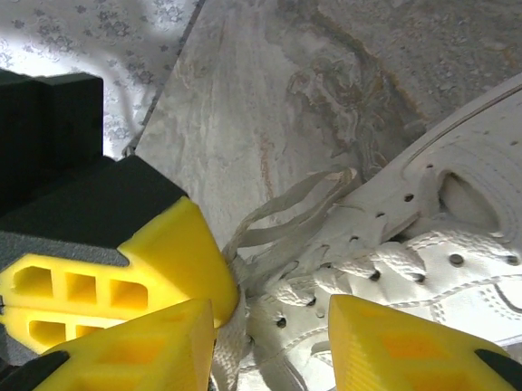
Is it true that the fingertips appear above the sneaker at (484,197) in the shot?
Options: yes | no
no

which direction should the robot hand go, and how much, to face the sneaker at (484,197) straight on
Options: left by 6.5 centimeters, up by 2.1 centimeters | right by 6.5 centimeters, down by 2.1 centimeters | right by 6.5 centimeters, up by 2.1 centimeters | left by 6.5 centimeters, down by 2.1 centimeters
right by 6.5 centimeters, up by 2.1 centimeters

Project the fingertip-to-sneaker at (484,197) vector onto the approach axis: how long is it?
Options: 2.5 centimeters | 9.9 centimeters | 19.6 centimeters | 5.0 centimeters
2.5 centimeters

